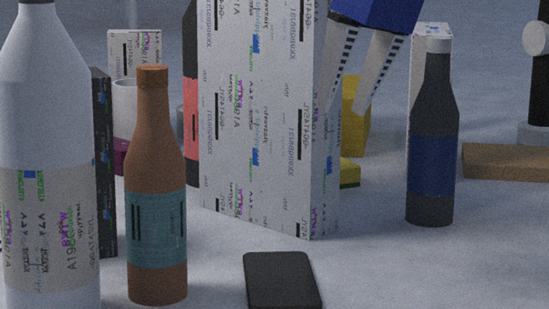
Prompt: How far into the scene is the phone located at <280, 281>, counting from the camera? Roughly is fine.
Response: About 918 mm

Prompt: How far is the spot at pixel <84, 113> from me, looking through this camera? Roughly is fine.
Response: About 791 mm

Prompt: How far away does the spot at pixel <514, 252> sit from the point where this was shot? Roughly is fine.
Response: About 1025 mm

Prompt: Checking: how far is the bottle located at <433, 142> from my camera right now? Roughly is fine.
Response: About 1078 mm

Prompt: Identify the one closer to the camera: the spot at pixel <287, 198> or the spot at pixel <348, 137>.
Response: The spot at pixel <287, 198>

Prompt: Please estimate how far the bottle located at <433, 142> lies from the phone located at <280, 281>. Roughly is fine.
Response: About 284 mm

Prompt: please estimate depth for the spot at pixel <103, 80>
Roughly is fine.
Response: About 946 mm

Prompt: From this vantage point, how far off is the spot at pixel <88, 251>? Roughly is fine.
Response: About 821 mm

